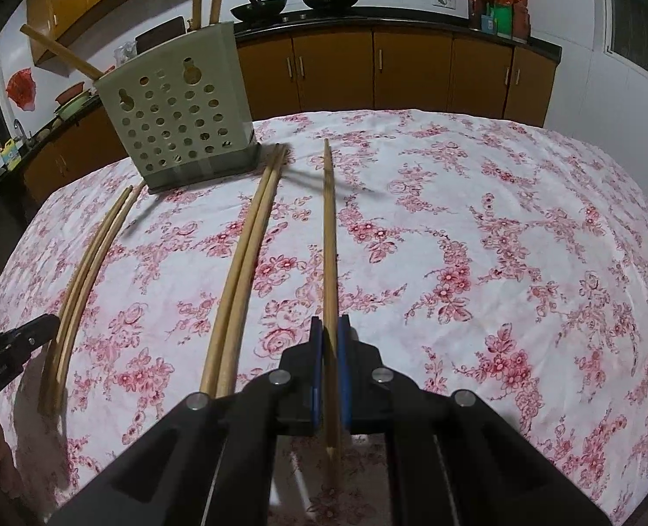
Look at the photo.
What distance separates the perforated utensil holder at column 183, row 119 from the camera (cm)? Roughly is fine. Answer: Approx. 18 centimeters
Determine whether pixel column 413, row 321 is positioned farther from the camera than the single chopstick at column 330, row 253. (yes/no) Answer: No
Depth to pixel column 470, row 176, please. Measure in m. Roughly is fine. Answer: Approx. 0.21 meters
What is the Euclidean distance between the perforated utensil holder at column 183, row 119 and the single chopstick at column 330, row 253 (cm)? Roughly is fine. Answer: Approx. 17 centimeters
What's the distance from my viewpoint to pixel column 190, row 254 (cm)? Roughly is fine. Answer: Approx. 17 centimeters
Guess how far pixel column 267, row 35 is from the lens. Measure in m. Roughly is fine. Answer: Approx. 0.87 meters
